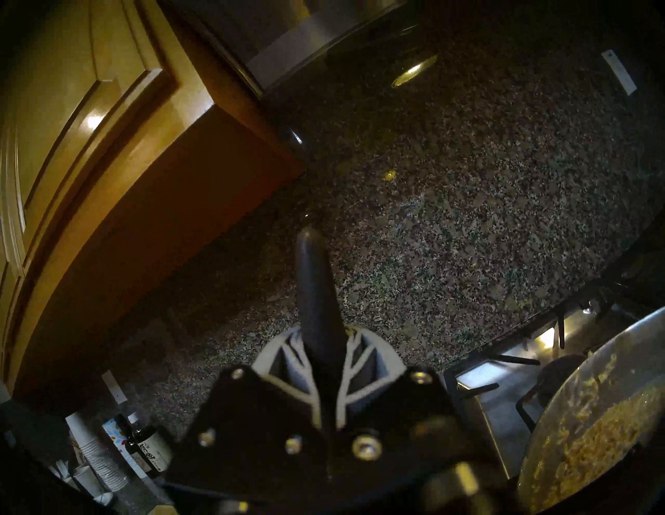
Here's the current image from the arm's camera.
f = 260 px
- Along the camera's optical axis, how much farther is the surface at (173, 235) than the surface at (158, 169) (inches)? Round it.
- 6in.
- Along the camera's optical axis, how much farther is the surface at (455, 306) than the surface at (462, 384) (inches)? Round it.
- 4in.
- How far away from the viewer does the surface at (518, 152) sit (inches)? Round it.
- 16in.
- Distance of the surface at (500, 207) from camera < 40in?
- Yep.
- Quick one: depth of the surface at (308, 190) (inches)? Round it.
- 19in.
